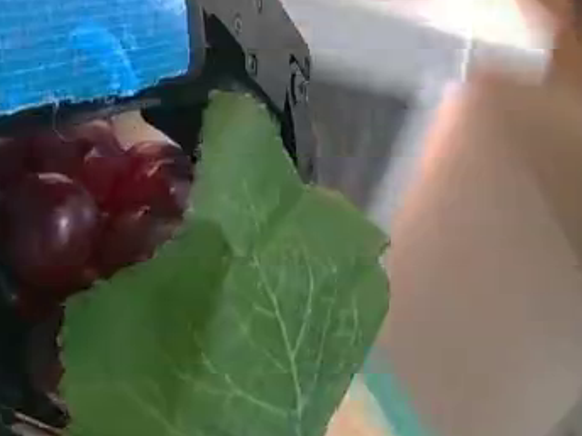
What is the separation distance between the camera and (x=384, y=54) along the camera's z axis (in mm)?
1205

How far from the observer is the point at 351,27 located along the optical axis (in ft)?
3.89

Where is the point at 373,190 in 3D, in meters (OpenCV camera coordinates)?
(0.194, -0.068, 1.654)

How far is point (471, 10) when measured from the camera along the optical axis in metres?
1.23

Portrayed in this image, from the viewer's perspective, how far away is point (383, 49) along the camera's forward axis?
1.20 metres

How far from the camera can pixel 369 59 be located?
3.983 feet

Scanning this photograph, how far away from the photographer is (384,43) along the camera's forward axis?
119.2cm

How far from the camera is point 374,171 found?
162.4cm

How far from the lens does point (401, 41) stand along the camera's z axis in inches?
46.74

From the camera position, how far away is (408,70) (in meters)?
1.22
